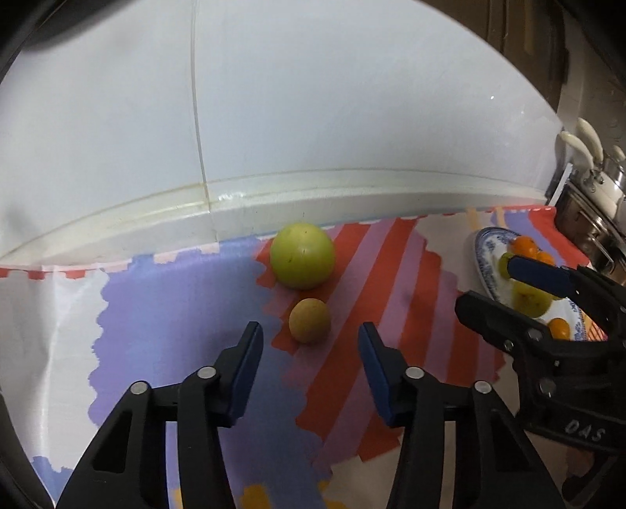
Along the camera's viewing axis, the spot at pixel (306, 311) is 14.4 cm out.
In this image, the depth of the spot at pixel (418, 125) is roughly 18.8 cm.
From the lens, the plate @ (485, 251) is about 22.3 cm away.
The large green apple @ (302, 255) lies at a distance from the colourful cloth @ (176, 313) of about 10.3 cm.
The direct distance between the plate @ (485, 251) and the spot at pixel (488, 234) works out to 4.4 cm.
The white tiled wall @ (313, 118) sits 16.3 cm from the camera.
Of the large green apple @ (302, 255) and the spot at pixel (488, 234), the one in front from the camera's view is the large green apple @ (302, 255).
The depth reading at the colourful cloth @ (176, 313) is 15.6 cm.
